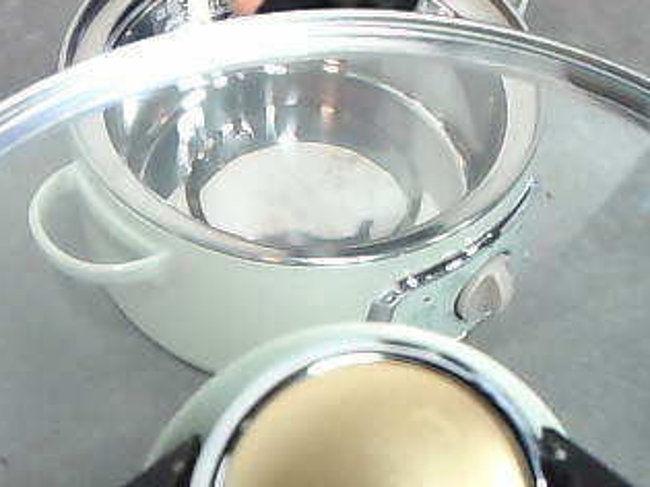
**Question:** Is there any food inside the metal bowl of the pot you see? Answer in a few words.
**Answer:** No, it looks empty.

**Question:** Range to the open pot located at (112, 242) (centimetres)? Format: JSON
**Answer:** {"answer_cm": 43.1}

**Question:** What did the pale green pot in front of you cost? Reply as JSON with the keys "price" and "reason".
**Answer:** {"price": null, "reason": "The photo doesn't show what the pot cost."}

**Question:** Which lies at a shorter distance from the camera: the point at (615, 168) or the point at (333, 465)? Format: JSON
**Answer:** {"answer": "point at (333, 465)"}

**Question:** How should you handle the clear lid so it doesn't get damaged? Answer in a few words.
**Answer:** Grip gently and avoid knocking it.

